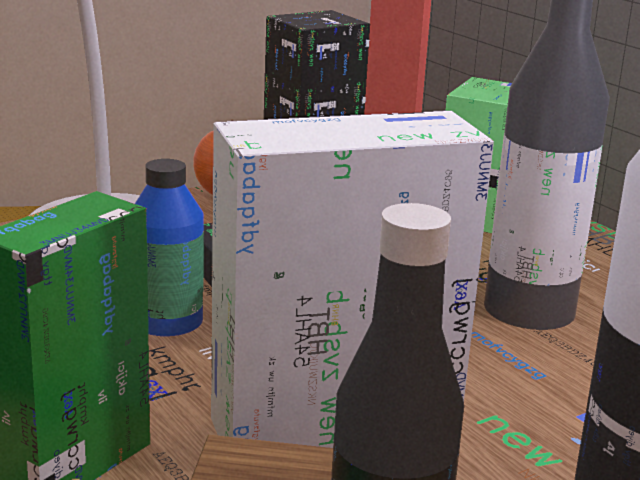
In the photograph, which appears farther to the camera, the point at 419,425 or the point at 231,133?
the point at 231,133

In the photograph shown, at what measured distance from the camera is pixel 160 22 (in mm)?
3166

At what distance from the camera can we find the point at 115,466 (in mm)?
687

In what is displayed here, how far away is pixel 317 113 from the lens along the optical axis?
3.358 ft

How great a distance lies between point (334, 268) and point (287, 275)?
0.03m

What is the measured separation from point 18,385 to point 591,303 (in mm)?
512

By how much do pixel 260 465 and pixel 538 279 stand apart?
0.33 m

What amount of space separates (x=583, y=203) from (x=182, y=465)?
37.2 cm

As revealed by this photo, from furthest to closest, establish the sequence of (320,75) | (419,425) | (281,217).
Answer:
(320,75) > (281,217) > (419,425)

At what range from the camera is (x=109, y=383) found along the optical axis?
0.66m

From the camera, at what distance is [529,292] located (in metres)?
0.87

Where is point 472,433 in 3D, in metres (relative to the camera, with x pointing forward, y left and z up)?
(0.741, -0.103, -0.131)

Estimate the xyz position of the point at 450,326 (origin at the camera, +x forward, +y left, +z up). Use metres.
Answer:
(0.695, -0.083, -0.055)

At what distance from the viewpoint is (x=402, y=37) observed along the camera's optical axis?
2.09 meters

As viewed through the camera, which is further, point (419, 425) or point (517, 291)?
point (517, 291)

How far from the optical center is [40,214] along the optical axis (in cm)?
62.7

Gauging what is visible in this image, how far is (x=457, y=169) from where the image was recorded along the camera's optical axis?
2.138 ft
